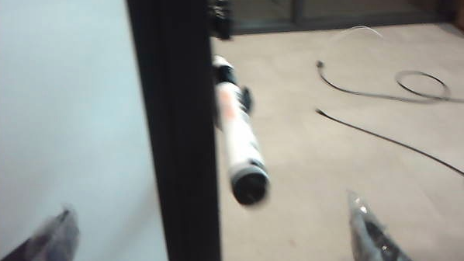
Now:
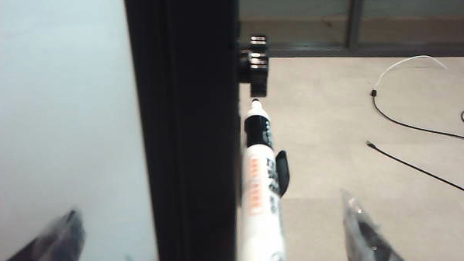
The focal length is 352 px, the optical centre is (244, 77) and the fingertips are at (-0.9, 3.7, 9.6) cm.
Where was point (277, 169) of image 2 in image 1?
[243, 98]
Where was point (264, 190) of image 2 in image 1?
[236, 109]
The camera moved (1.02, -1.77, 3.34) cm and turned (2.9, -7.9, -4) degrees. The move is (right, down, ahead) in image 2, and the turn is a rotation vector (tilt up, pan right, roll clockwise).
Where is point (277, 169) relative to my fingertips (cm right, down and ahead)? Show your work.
Match in image 1: (243, 98)
Lens distortion: small
Corrected for the turn = (243, 98) rotated by (-2.9, 7.9, 4) degrees = (290, 118)
Parallax in y = 118 - 169 = -51 px
Pixels from centre = 118 - 77 = 41 px
Depth = (focal length * move down - pixels from centre * move ahead) / parallax = (352 * (-1.77) - 41 * 3.34) / (-51) = (-623.04 - 136.94) / (-51) = -759.98 / (-51) = 14.9 cm
Right of the camera = (x - centre x) * depth / focal length = (277 - 244) * 14.9 / 352 = 1.4 cm
Down from the camera = (y - centre y) * depth / focal length = (169 - 77) * 14.9 / 352 = 3.9 cm
Offset = (right, down, depth) - fingertips = (1.4, 3.9, 14.9) - (-0.9, 3.7, 9.6) = (2.3, 0.2, 5.3) cm
Between the fingers? no
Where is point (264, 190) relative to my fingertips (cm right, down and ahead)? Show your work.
Match in image 1: (236, 109)
Lens distortion: small
Corrected for the turn = (236, 109) rotated by (-2.9, 7.9, 4) degrees = (282, 128)
Parallax in y = 128 - 190 = -62 px
Pixels from centre = 128 - 77 = 51 px
Depth = (focal length * move down - pixels from centre * move ahead) / parallax = (352 * (-1.77) - 51 * 3.34) / (-62) = (-623.04 - 170.34) / (-62) = -793.38 / (-62) = 12.8 cm
Right of the camera = (x - centre x) * depth / focal length = (264 - 244) * 12.8 / 352 = 0.7 cm
Down from the camera = (y - centre y) * depth / focal length = (190 - 77) * 12.8 / 352 = 4.1 cm
Offset = (right, down, depth) - fingertips = (0.7, 4.1, 12.8) - (-0.9, 3.7, 9.6) = (1.6, 0.4, 3.2) cm
Between the fingers? no
